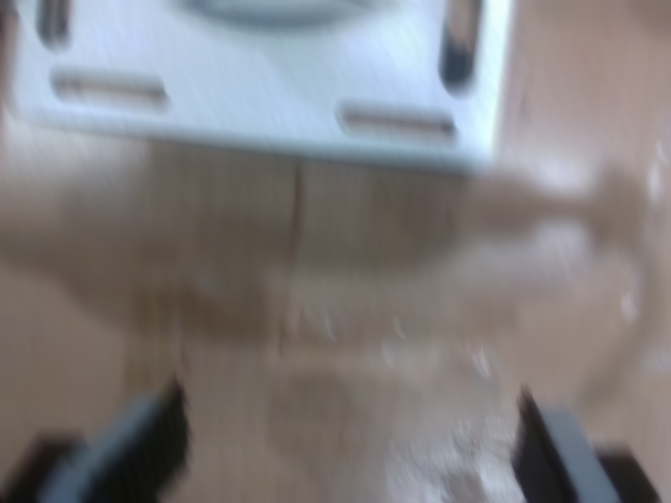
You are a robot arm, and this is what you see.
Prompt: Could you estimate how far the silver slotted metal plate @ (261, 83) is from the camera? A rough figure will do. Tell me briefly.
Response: Estimated at 7 inches.

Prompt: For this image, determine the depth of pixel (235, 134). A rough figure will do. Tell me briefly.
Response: Somewhere near 7 inches.

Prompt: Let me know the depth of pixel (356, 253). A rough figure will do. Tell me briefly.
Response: About 7 inches.

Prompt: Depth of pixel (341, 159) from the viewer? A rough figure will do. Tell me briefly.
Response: Looks like 7 inches.

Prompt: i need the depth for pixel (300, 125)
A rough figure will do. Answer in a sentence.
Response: I'd estimate 7 inches.

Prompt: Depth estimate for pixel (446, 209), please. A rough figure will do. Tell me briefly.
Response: 7 inches or so.

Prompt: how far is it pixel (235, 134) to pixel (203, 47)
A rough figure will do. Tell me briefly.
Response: Somewhere around 1 inch.

